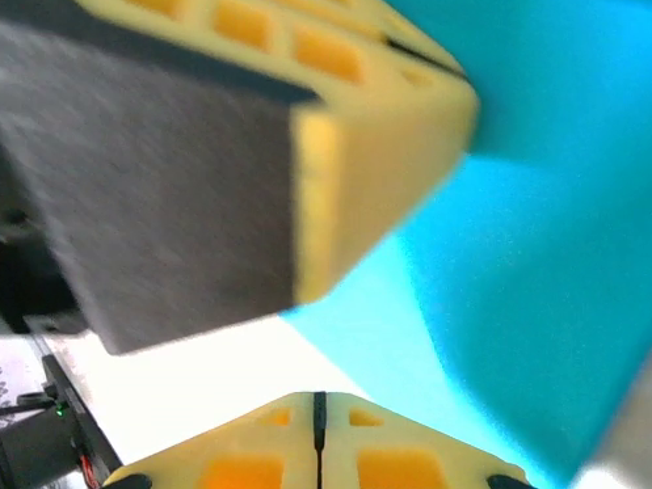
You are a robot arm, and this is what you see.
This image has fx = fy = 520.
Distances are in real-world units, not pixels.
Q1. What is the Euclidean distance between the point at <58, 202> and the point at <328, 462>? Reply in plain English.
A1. roughly 4.6 cm

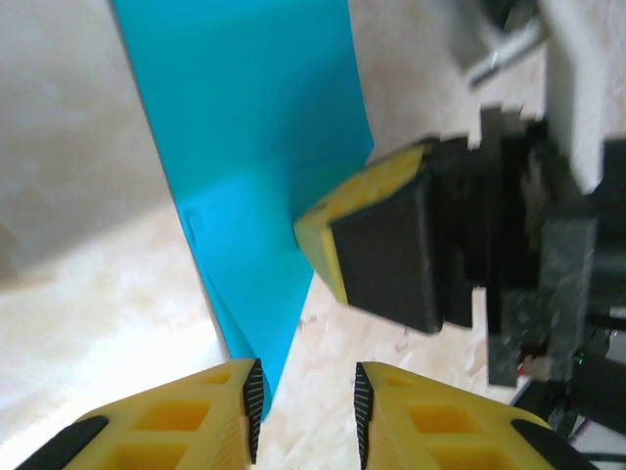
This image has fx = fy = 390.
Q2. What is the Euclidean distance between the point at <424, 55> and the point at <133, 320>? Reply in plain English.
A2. roughly 19.4 cm

